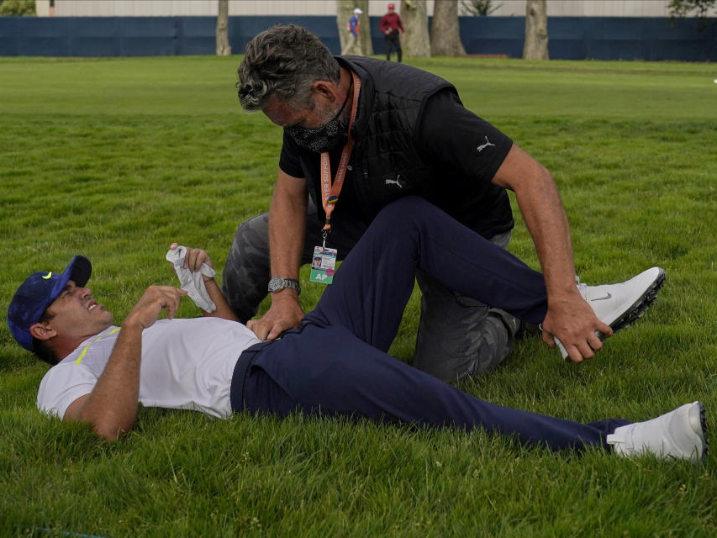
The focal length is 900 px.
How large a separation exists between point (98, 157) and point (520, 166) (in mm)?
8417

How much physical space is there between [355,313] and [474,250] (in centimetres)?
53

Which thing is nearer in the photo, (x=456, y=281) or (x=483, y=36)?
(x=456, y=281)

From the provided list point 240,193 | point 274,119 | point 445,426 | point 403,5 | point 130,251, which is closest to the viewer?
point 445,426

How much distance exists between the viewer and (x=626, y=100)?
17.0m

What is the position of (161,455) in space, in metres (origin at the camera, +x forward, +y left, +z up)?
(3.05, 0.67, -0.63)

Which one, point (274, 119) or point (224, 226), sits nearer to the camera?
point (274, 119)

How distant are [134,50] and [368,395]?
2022 inches

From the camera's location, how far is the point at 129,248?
7313mm

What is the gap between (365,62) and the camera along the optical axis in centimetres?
397

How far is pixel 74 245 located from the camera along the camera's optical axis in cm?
752

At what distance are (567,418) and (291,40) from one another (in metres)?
1.82

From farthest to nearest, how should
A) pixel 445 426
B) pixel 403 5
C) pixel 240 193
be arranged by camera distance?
pixel 403 5, pixel 240 193, pixel 445 426

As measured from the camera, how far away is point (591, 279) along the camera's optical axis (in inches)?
225

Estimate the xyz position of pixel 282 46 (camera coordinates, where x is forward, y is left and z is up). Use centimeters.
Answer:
(352, 30, 87)

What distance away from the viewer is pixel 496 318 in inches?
173

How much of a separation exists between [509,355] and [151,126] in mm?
10036

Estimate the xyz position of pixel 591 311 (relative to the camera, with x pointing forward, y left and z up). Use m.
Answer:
(3.36, -0.86, -0.16)

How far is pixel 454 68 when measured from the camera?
30834 millimetres

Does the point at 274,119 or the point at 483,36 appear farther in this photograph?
the point at 483,36

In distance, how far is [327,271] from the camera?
4.15m

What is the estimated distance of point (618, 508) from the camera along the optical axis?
8.43ft

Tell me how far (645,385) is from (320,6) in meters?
55.0
